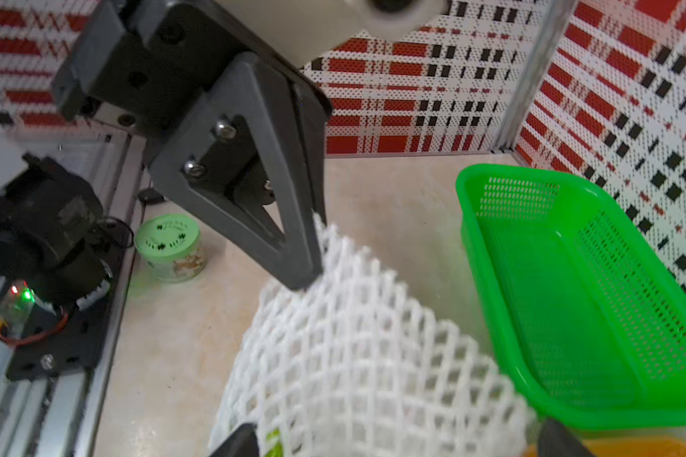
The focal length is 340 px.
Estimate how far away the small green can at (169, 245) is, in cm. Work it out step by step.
Physical size: about 7.9 cm
Edges: (162, 216), (178, 281)
Apparent size = sqrt((178 - 162)^2 + (281 - 216)^2) = 67 px
Distance from the camera = focal length * physical size / apparent size = 340 * 7.9 / 67 = 40.1 cm
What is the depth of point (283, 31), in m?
0.140
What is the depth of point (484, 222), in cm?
59.5
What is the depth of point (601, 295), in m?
0.521
